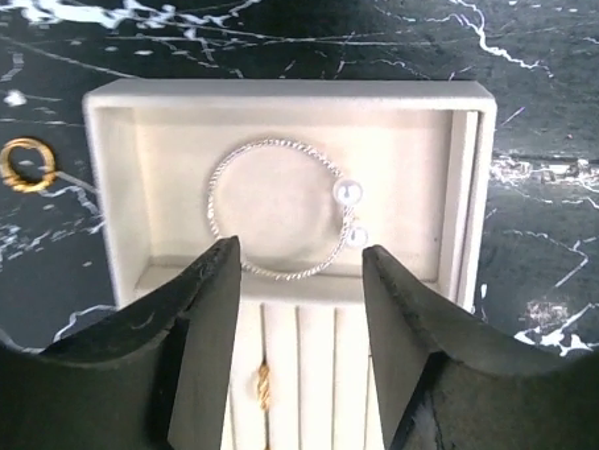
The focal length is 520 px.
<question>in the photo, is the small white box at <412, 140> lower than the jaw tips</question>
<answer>No.</answer>
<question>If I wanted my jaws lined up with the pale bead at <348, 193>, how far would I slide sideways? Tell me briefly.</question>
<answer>Probably 1.6 cm right.</answer>
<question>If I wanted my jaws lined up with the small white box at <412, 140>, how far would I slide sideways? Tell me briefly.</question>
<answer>Probably 3.9 cm right.</answer>
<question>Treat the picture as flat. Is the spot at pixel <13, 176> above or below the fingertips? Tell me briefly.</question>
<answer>In the picture, the spot at pixel <13, 176> is above the fingertips.</answer>
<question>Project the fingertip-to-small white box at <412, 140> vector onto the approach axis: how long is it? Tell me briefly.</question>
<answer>Approx. 5.4 cm.</answer>
